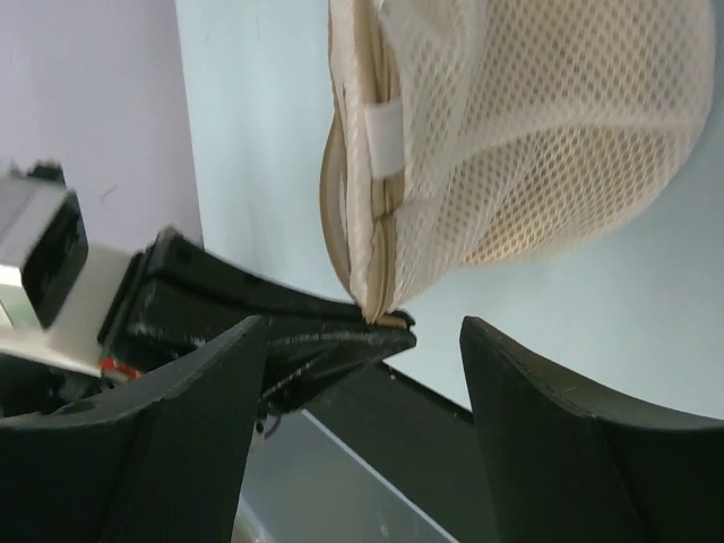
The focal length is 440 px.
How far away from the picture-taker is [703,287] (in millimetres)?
211

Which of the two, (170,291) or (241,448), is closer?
(241,448)

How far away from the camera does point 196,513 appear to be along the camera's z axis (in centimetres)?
8.7

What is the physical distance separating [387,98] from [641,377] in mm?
213

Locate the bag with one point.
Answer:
(532, 126)

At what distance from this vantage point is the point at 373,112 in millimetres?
143

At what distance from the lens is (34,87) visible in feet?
1.972

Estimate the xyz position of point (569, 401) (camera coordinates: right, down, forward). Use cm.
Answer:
(3.6, 2.4, 7.6)

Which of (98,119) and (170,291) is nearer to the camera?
(170,291)

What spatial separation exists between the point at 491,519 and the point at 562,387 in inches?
12.91

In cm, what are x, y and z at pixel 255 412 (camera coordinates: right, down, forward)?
(-3.2, 4.4, 13.0)

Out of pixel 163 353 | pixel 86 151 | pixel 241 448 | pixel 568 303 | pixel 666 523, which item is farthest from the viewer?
pixel 86 151

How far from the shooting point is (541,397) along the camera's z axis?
8.0cm

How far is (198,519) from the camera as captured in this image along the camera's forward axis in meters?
0.088

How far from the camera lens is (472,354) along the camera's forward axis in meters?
0.133

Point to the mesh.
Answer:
(554, 226)

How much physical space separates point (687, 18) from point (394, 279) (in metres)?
0.162

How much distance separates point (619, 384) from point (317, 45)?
0.359 meters

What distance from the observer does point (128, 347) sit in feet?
0.571
